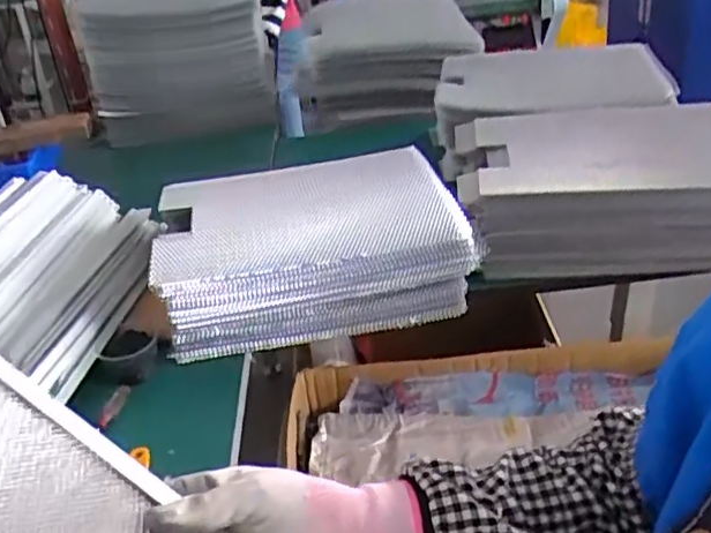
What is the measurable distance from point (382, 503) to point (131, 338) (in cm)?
44.1

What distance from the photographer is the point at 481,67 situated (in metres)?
1.083

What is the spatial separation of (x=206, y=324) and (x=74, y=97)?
0.841 meters

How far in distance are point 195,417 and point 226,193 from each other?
288mm

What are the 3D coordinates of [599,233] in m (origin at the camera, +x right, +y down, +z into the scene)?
(0.275, -0.037, 0.767)

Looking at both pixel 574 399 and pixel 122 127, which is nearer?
pixel 574 399

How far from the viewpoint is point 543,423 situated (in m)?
0.874

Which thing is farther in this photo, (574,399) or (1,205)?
(574,399)

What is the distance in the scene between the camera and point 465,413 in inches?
36.34

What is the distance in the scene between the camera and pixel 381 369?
0.926 meters

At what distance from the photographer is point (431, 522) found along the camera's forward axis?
40.7 centimetres

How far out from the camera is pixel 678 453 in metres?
0.294

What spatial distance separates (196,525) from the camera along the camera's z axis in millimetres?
386

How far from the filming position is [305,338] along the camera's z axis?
30.92 inches

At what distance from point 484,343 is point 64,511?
1.084 metres

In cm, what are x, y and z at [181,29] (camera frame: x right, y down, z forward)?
(-29.7, -40.6, 115.4)

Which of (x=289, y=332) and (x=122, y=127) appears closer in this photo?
(x=289, y=332)

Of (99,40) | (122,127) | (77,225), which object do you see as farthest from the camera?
(122,127)

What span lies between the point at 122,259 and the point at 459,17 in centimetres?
103.6

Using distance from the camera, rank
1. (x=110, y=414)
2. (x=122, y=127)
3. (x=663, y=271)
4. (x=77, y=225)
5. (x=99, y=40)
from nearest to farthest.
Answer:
1. (x=110, y=414)
2. (x=663, y=271)
3. (x=77, y=225)
4. (x=99, y=40)
5. (x=122, y=127)

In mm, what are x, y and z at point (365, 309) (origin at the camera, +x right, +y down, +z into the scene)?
(11, 49, 768)

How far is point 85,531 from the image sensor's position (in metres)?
0.358

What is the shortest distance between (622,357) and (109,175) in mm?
1003
